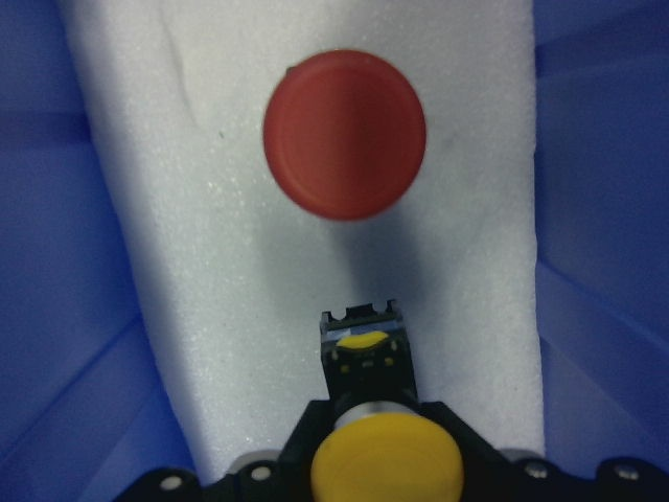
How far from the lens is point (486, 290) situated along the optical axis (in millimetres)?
201

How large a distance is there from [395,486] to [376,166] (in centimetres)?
7.5

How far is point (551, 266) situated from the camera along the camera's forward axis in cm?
18.9

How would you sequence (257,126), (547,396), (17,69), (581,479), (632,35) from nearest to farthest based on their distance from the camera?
(581,479)
(632,35)
(17,69)
(257,126)
(547,396)

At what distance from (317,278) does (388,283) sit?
0.03 m

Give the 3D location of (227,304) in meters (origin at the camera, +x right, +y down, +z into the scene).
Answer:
(-0.045, 0.021, 0.199)

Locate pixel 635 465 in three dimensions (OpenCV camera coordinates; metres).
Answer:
(0.066, 0.048, 0.108)

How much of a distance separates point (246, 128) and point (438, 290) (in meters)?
0.10

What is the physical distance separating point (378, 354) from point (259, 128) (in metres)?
0.09

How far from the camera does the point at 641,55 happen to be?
0.13 metres

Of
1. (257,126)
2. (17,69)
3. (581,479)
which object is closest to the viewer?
(581,479)

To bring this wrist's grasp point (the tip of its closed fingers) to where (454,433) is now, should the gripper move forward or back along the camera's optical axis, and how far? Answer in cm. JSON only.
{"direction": "back", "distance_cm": 2.6}

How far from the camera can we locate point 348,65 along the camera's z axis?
10.5 cm

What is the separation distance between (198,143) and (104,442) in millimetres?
112

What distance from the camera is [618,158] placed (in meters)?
0.14

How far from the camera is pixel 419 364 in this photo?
0.686 feet

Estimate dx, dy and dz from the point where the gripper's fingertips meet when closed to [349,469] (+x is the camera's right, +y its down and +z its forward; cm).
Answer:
(-0.9, -0.5, -4.2)

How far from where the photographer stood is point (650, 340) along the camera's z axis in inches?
5.37

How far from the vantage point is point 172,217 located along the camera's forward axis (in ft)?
0.62

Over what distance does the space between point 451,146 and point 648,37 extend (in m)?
0.07

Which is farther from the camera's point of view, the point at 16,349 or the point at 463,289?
the point at 463,289

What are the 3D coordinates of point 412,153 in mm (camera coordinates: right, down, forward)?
(17, -23, 111)

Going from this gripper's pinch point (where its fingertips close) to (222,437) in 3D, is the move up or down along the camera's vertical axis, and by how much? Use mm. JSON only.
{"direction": "down", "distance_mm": 24}

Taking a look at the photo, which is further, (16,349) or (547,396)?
(547,396)

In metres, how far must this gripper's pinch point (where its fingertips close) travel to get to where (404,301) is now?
0.06

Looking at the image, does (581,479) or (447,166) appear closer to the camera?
(581,479)

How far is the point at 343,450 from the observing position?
122mm
